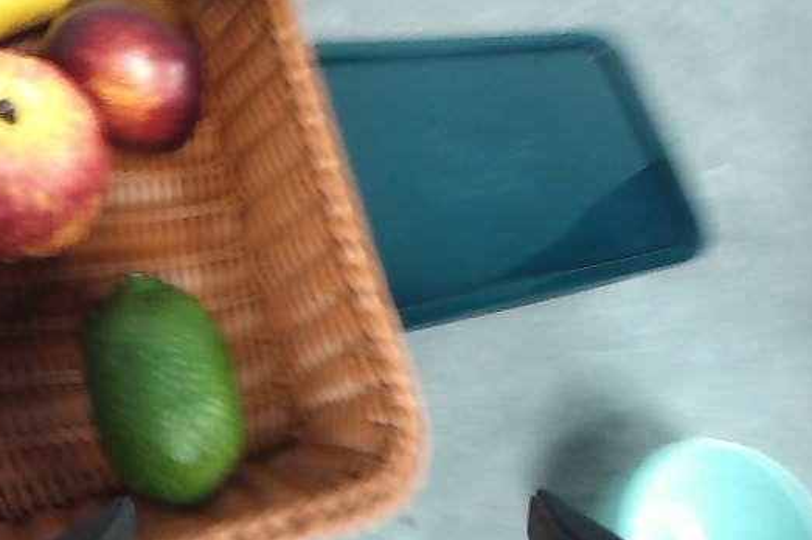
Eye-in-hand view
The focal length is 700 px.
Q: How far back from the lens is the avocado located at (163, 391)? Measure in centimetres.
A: Approximately 24.1 centimetres.
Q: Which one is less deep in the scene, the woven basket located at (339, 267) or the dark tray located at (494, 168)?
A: Looks like the woven basket.
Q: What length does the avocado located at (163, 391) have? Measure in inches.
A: Looks like 3.5 inches.
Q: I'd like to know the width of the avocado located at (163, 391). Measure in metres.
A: I'd put it at 0.051 metres.
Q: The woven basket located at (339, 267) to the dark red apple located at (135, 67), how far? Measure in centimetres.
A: roughly 10.9 centimetres
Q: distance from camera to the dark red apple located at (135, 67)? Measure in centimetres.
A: Roughly 27.1 centimetres.
